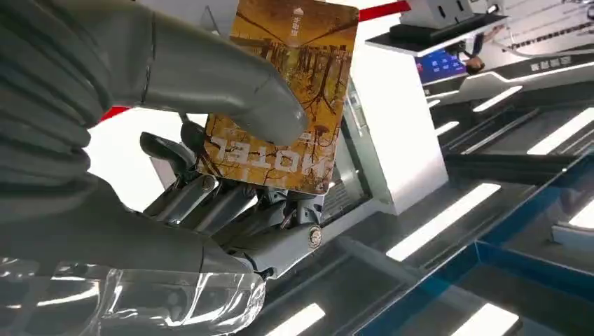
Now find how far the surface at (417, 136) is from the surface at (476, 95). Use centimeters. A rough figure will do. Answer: 389 centimeters.
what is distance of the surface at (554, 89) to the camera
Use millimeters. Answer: 5483 millimeters.
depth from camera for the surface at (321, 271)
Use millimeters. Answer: 3327 millimeters.
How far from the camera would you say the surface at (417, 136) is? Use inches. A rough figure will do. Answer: 145 inches.
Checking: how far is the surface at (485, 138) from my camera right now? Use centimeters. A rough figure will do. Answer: 490 centimeters.
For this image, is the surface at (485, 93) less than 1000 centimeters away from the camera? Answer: Yes.
